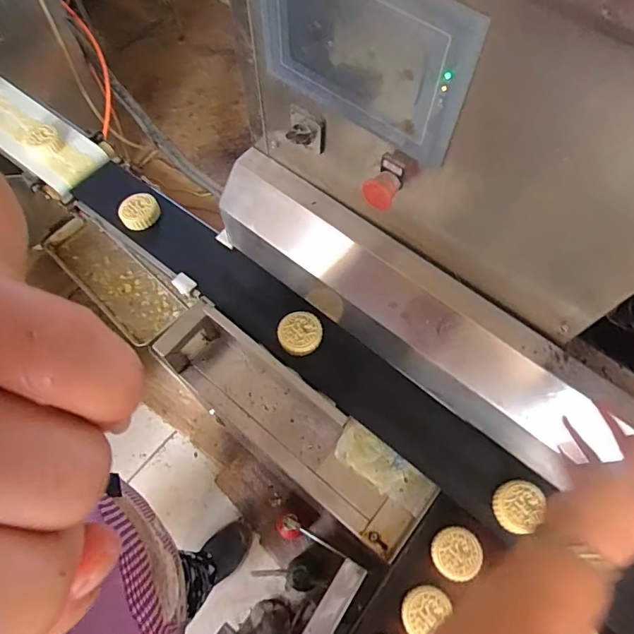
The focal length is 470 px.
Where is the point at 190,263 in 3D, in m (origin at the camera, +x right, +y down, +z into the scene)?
(-0.234, -0.099, 0.873)

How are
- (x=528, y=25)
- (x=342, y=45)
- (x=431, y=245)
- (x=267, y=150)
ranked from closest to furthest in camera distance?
(x=528, y=25) → (x=342, y=45) → (x=431, y=245) → (x=267, y=150)

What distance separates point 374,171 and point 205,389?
51.6 cm

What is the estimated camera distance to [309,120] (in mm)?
542

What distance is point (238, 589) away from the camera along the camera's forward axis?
1257mm

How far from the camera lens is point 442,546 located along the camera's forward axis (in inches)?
27.94

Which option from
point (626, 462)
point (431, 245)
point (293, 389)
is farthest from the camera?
point (293, 389)

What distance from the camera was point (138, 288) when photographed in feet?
5.218

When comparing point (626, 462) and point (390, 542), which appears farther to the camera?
point (390, 542)

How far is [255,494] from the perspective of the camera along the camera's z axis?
135.6 cm

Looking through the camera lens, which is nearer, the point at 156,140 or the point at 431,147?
the point at 431,147

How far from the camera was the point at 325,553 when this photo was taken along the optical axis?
1.282m

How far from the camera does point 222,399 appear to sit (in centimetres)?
84.6

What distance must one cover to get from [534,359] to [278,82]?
1.403ft

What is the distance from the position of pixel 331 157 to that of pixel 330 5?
0.202m

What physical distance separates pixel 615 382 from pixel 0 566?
60.3cm

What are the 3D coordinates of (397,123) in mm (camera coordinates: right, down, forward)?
(77, -186, 451)

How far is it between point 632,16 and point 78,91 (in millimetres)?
1520

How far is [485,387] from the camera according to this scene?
1.889ft

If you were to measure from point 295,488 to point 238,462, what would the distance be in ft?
0.607

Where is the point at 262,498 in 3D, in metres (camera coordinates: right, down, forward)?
(-0.155, 0.521, 1.352)

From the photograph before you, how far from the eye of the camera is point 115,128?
4.765 feet

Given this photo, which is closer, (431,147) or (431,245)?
(431,147)
